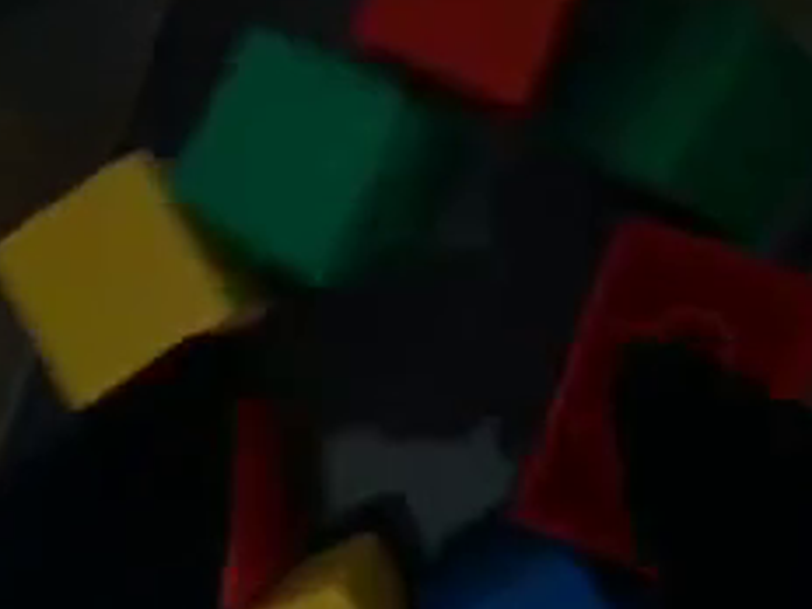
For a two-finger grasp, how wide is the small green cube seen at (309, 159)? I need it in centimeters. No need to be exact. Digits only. 4
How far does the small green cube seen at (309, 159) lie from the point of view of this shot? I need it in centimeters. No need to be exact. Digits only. 16
